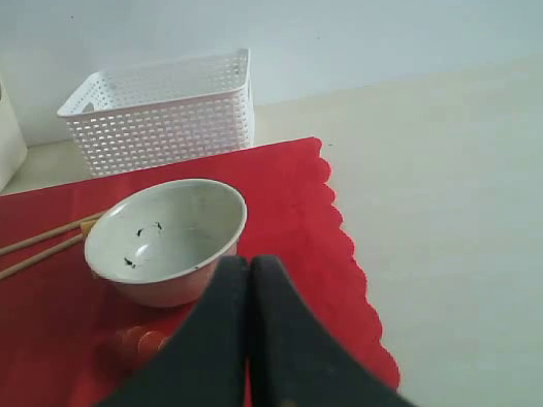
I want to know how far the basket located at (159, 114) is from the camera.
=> 54.5 centimetres.
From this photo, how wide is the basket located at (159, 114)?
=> 20.1 centimetres.
